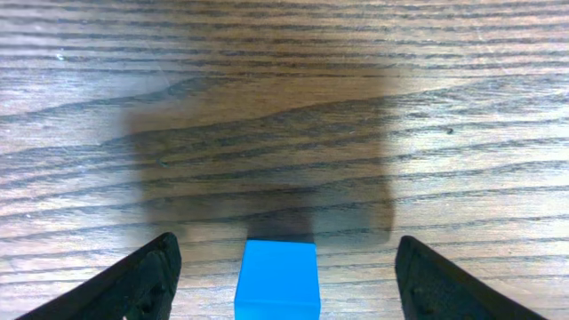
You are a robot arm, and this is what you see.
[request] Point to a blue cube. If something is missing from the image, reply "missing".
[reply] (277, 284)
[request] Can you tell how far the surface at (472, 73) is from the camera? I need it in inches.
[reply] 3.2
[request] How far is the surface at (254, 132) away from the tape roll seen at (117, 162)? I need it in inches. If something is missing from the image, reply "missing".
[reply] missing
